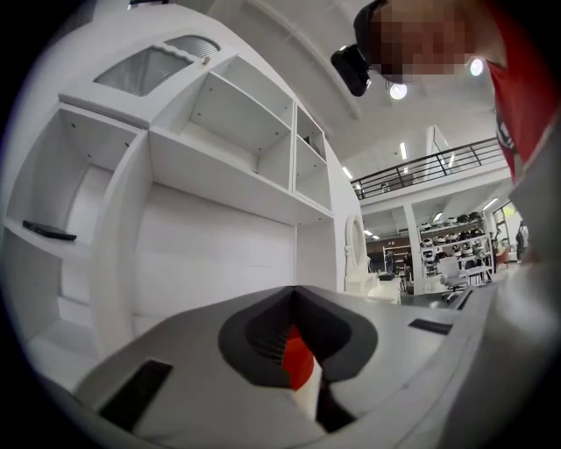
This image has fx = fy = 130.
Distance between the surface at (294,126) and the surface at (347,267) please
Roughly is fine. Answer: 1.24 metres
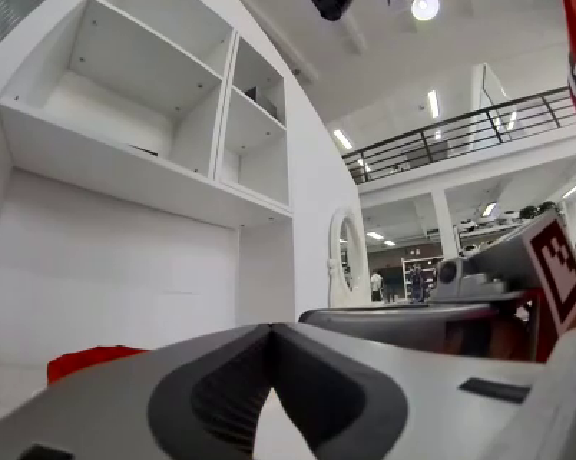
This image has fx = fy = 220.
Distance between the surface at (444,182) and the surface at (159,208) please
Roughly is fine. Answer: 3.37 metres
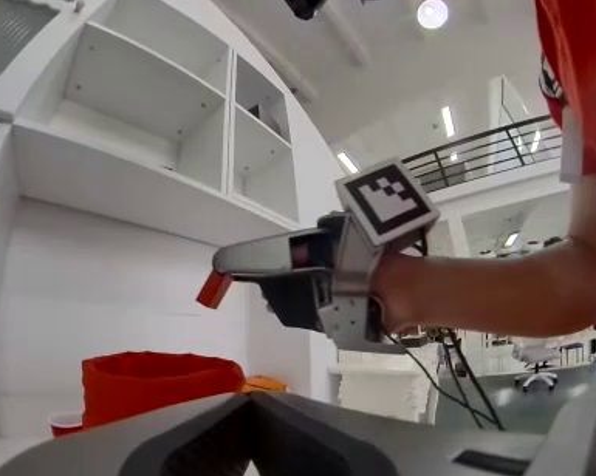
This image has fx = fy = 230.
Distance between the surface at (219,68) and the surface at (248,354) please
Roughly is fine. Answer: 0.92 metres
